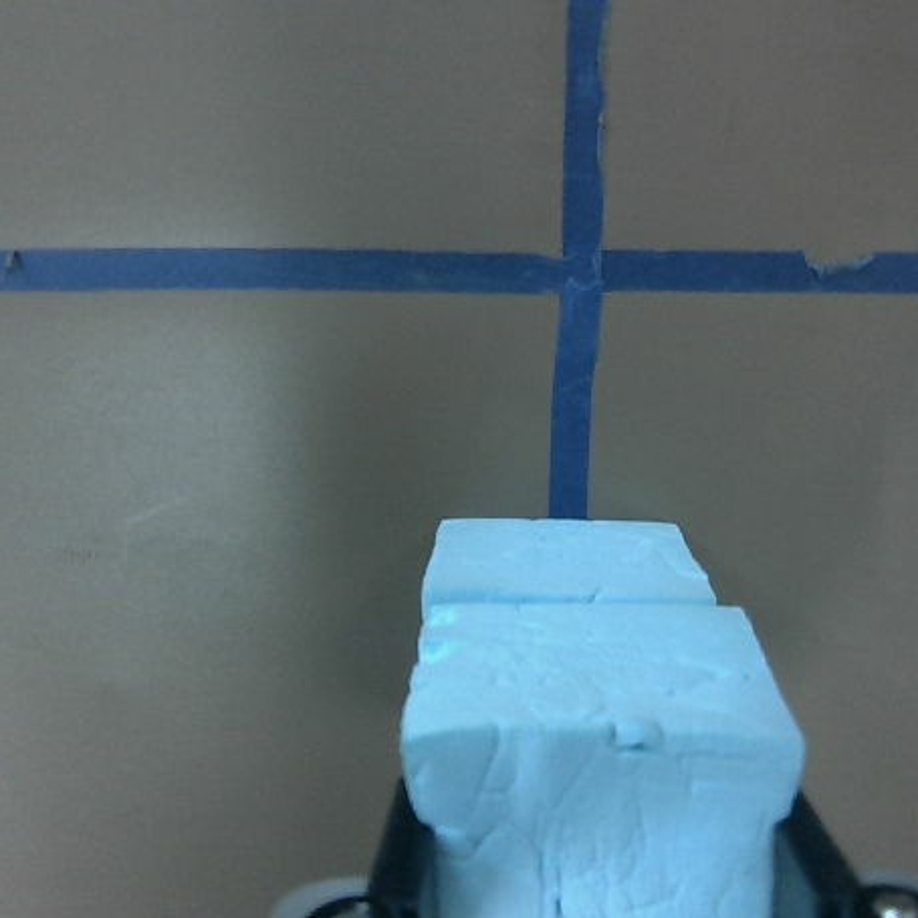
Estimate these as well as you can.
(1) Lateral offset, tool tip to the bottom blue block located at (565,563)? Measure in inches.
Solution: left 0.1
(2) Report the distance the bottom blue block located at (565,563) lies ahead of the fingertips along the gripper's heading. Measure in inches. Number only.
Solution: 2.1
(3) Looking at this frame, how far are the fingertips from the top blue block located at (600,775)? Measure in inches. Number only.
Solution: 1.0
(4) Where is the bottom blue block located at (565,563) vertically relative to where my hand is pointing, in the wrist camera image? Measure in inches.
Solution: up 1.4
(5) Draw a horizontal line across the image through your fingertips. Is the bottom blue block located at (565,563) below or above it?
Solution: above
